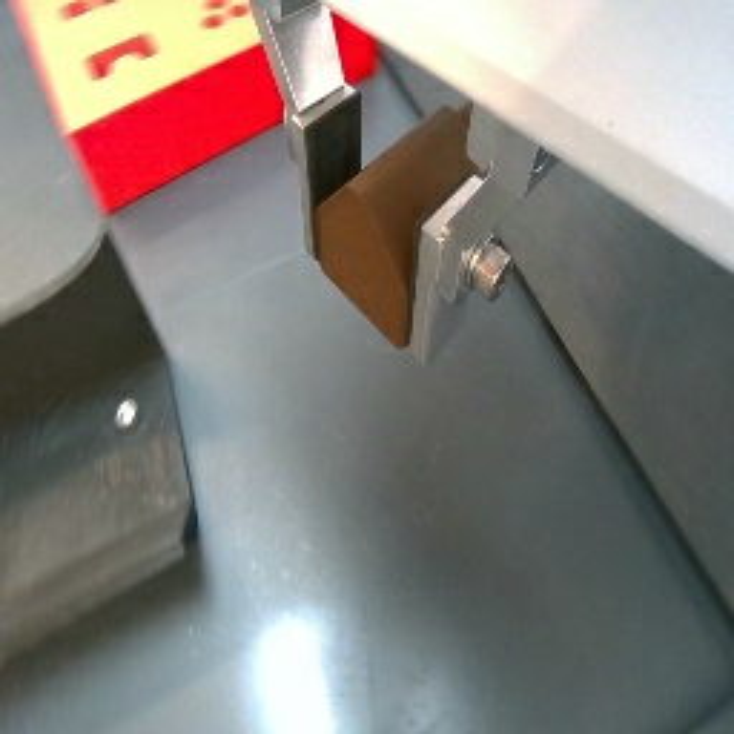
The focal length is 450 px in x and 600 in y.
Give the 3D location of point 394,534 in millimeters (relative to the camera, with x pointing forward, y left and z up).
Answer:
(211, -17, -59)

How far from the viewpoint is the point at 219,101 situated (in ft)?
1.010

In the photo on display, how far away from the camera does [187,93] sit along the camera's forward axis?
0.959ft

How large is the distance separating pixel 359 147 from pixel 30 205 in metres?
0.290

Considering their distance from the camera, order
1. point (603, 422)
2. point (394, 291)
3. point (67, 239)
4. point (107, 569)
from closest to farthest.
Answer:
point (394, 291), point (107, 569), point (603, 422), point (67, 239)

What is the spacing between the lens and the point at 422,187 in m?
0.125

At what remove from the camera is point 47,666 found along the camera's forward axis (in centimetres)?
19.0

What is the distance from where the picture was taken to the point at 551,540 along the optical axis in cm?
20.9

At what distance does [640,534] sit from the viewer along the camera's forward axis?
20.9 cm

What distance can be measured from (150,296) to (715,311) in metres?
0.298

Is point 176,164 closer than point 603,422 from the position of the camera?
No

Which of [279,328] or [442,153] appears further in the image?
[279,328]

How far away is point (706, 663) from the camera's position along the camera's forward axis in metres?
0.186

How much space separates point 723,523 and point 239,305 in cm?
25.5

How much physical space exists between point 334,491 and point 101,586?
0.102 metres

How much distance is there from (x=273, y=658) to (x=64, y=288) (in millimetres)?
153

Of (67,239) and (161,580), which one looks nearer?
(161,580)

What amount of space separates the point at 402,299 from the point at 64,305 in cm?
16.6

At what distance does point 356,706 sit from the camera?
7.17 inches

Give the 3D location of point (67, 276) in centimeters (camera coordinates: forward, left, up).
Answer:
(19.8, 13.0, 3.0)

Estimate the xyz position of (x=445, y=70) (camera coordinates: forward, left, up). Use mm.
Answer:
(80, -16, 40)

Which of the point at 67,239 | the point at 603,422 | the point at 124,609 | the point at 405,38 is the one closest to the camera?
the point at 405,38

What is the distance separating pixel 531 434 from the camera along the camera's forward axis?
232mm
